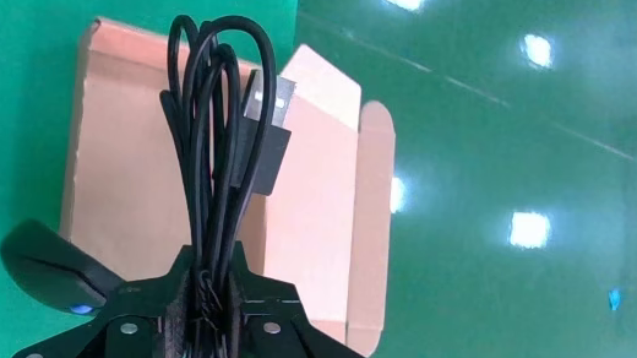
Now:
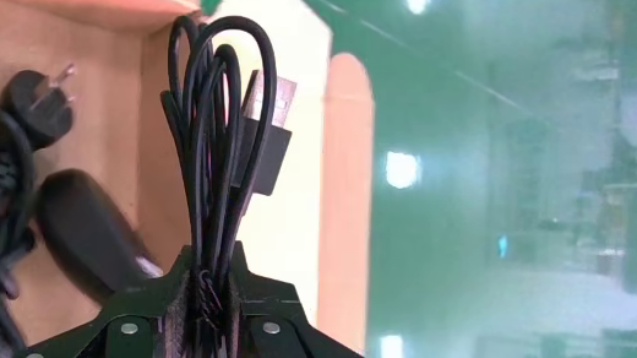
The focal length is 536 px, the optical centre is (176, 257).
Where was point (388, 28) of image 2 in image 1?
[410, 83]
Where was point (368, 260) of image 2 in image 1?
[393, 241]
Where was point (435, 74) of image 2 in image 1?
[454, 113]
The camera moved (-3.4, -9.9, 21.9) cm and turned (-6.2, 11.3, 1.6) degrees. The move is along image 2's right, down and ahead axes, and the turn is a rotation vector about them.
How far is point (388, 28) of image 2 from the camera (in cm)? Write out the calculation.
In image 1: (410, 83)
Lens distortion: small
With the camera's turn undone = (410, 83) rotated by (6.2, -11.3, -1.6) degrees = (294, 25)
Parallax in x = 294 − 388 = -94 px
Pixels from centre = 294 − 176 = 118 px
Depth = (focal length × move right − pixels from centre × move ahead) ÷ parallax = (536 × (-3.4) − 118 × 21.9) ÷ (-94) = (-1822.4 − 2584.2) ÷ (-94) = -4406.6 ÷ (-94) = 46.9 cm
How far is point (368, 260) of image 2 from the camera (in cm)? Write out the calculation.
In image 1: (393, 241)
Lens distortion: small
With the camera's turn undone = (393, 241) rotated by (6.2, -11.3, -1.6) degrees = (278, 181)
Parallax in x = 278 − 368 = -90 px
Pixels from centre = 278 − 176 = 102 px
Depth = (focal length × move right − pixels from centre × move ahead) ÷ parallax = (536 × (-3.4) − 102 × 21.9) ÷ (-90) = (-1822.4 − 2233.8) ÷ (-90) = -4056.2 ÷ (-90) = 45.1 cm
